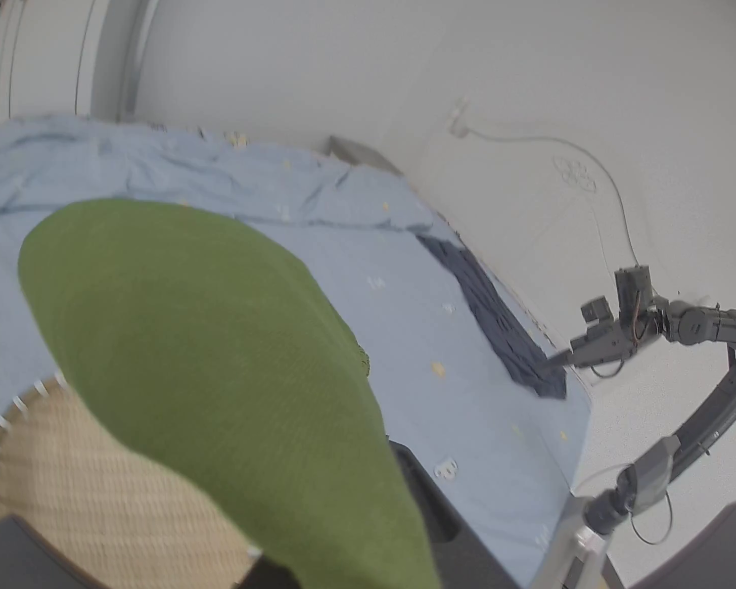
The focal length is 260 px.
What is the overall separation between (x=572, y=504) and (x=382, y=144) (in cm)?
207.4

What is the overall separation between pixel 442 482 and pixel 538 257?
39.19 inches

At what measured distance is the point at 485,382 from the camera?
553 millimetres

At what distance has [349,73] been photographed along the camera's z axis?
1.268m

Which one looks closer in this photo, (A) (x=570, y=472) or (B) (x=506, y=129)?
(A) (x=570, y=472)

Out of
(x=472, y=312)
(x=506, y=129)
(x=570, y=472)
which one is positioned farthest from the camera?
(x=506, y=129)

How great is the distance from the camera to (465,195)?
1.226 metres

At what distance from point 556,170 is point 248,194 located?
1136 mm

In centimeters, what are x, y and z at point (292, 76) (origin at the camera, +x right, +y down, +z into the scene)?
(-40.9, -118.7, 115.5)

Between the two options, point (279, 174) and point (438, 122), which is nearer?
point (279, 174)

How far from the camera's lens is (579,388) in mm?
775

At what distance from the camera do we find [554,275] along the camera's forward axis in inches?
36.92

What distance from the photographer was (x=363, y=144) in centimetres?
170.5

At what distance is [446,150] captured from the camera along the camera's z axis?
1281mm

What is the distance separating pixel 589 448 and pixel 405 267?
78.9cm

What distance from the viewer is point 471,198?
47.35 inches

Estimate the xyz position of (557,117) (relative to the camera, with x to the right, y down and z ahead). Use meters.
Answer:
(0.798, -0.764, 0.834)

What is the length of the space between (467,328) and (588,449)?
541mm

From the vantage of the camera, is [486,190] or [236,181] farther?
[486,190]

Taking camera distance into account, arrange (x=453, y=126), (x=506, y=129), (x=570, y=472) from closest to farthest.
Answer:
(x=570, y=472) → (x=506, y=129) → (x=453, y=126)

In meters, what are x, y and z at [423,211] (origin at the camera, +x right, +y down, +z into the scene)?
(0.220, -0.336, 1.017)

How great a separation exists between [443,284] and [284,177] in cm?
55.4

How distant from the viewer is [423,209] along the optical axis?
3.375ft
